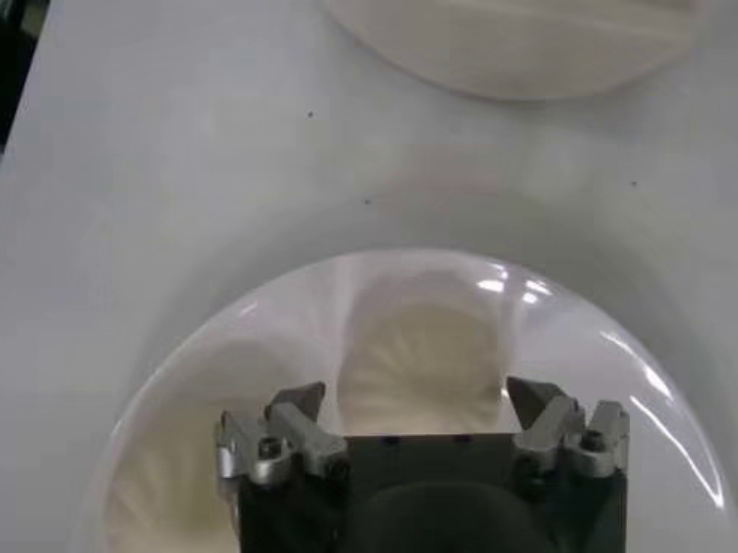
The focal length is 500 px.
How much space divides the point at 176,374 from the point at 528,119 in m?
0.234

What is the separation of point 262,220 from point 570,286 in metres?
0.175

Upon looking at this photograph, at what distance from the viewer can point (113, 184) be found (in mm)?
285

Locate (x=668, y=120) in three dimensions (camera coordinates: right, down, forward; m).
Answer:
(0.177, -0.092, 0.280)

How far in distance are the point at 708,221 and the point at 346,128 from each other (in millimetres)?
215

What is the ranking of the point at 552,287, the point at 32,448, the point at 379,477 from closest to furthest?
the point at 379,477
the point at 552,287
the point at 32,448

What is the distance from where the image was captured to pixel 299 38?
0.294 metres

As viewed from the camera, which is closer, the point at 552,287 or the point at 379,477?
the point at 379,477

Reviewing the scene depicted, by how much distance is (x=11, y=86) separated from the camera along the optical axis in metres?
0.704

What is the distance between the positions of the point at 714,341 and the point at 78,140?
37.4 cm

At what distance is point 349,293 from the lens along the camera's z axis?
0.249 m

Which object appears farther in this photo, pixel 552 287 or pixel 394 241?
pixel 394 241

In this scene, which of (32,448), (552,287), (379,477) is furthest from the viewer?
(32,448)

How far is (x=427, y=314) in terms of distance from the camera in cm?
24.5

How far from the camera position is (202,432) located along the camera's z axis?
8.87 inches

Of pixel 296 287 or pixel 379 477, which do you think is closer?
pixel 379 477

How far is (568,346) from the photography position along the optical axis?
9.66 inches

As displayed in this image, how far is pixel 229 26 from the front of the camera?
296mm

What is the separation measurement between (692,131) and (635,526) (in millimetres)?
224

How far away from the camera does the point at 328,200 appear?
0.919 ft

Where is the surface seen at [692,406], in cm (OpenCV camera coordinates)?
(17.8, 7.1, 25.7)

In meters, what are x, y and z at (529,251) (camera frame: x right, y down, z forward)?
(0.090, -0.014, 0.272)

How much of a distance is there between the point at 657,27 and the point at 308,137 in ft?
0.694
